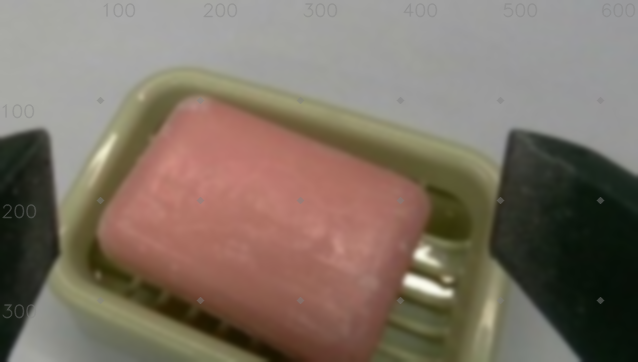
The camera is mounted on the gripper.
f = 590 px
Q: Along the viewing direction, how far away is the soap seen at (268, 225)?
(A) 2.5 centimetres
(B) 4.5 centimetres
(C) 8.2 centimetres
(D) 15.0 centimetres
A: (D) 15.0 centimetres
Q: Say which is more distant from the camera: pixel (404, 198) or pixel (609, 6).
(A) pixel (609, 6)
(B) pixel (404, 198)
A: (A) pixel (609, 6)
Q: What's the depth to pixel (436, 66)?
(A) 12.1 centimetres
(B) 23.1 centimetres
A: (B) 23.1 centimetres
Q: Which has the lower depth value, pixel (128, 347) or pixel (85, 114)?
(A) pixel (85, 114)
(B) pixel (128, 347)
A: (B) pixel (128, 347)
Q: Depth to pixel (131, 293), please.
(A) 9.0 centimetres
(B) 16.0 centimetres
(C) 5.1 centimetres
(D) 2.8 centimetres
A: (B) 16.0 centimetres
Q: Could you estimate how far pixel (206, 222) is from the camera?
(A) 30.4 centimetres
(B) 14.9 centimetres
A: (B) 14.9 centimetres
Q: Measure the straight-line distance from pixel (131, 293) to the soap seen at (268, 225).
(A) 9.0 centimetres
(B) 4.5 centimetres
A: (B) 4.5 centimetres
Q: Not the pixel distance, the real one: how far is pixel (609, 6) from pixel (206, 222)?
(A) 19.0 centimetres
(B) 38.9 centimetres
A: (A) 19.0 centimetres
